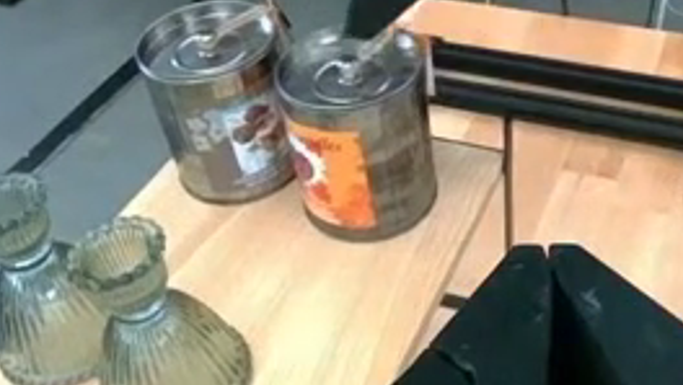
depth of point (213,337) Somewhere near 400 millimetres.
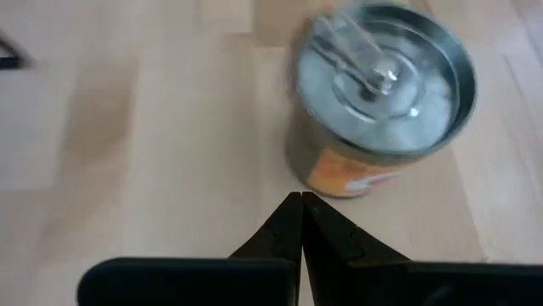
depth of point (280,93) Somewhere near 213 millimetres.
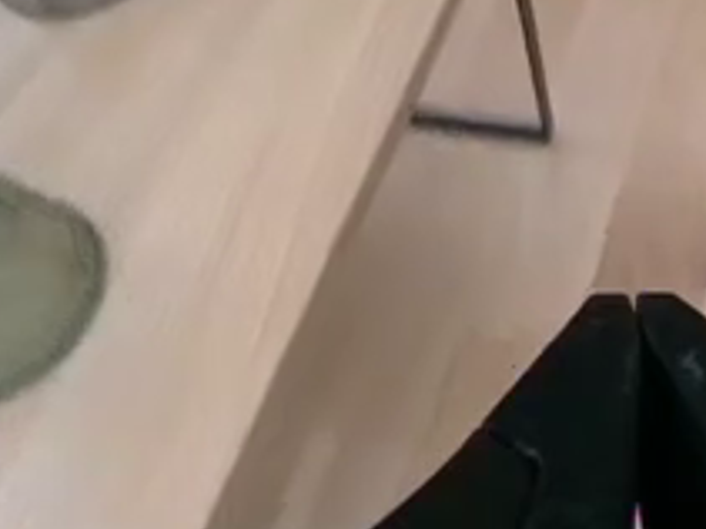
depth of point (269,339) Somewhere near 312 millimetres.
